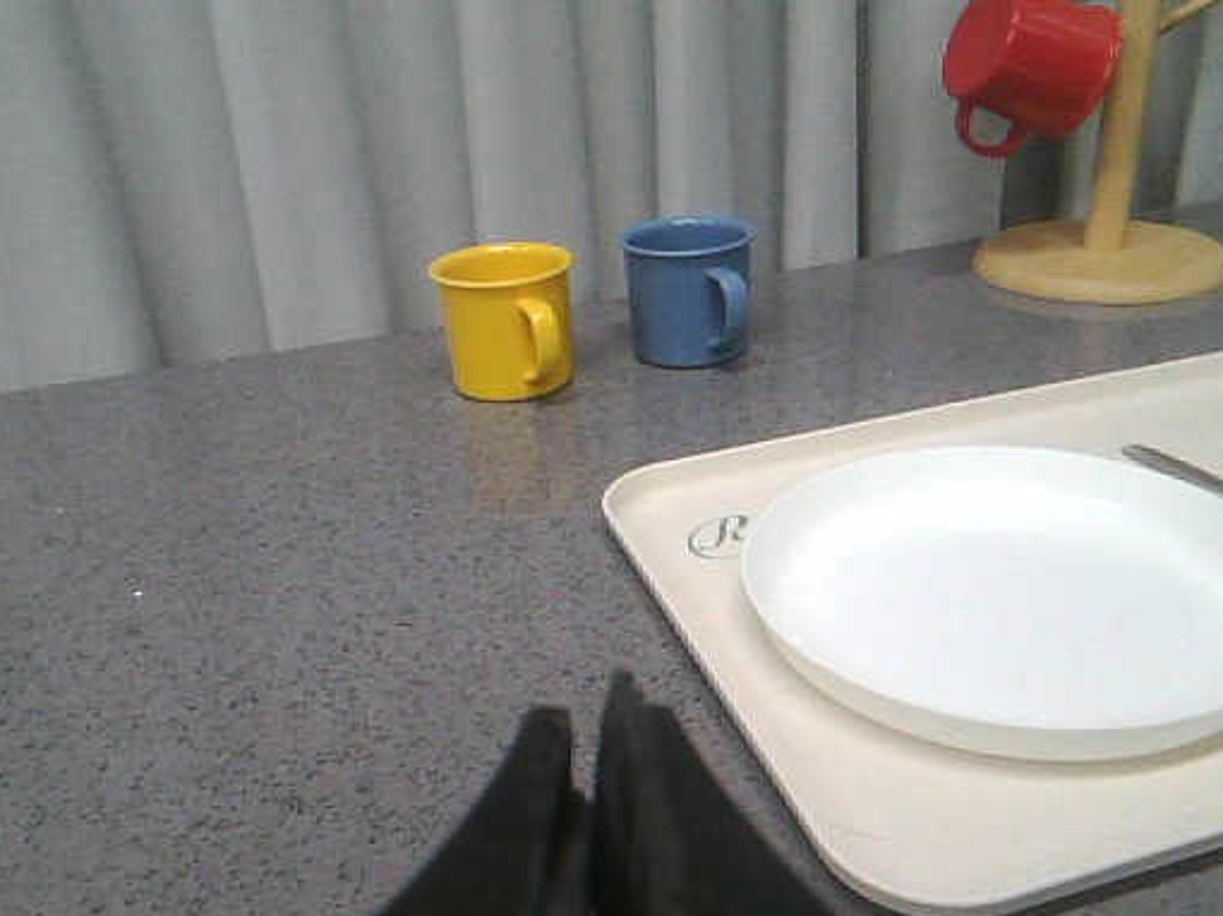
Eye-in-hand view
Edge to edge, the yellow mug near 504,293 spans seven centimetres.
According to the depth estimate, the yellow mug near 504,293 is sixty centimetres from the camera.
